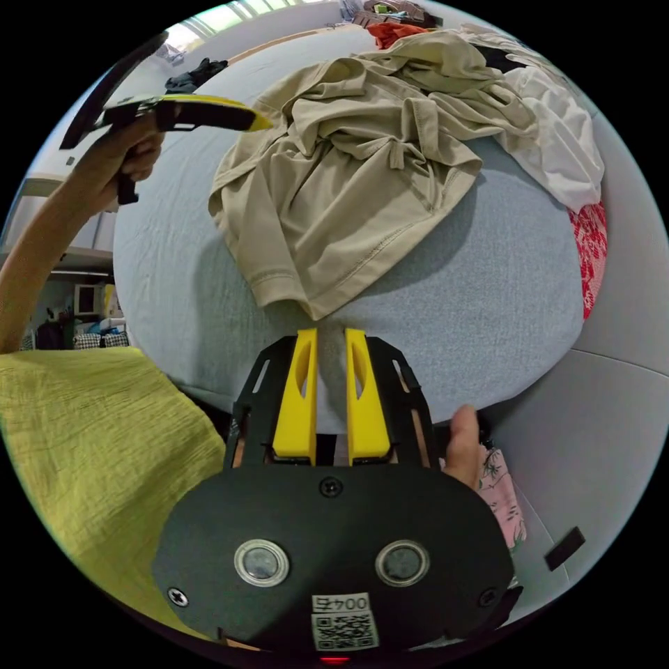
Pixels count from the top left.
1. Is the distance from the camera to the spot at pixel <172, 358> smaller than the distance from the camera to the spot at pixel <412, 258>? Write 1 for yes and 0 for no.
0
2. Could you figure out which of the spot at pixel <463, 199> and the spot at pixel <185, 385> is farther away?
spot at pixel <185, 385>
3. i need the depth for the spot at pixel <334, 380>
Report lengths in centimetres. Digits only.
23.4
4. How far away from the viewer does the spot at pixel <433, 308> sit? Report lengths in centimetres. Digits only.
20.4
5. I want to know how far the spot at pixel <496, 255> is from the camera. Report lengths in centimetres. Digits only.
18.0
6. How far is the spot at pixel <172, 358> from the spot at pixel <185, 385>? Report lengths in centimetres. Digits only.
5.7
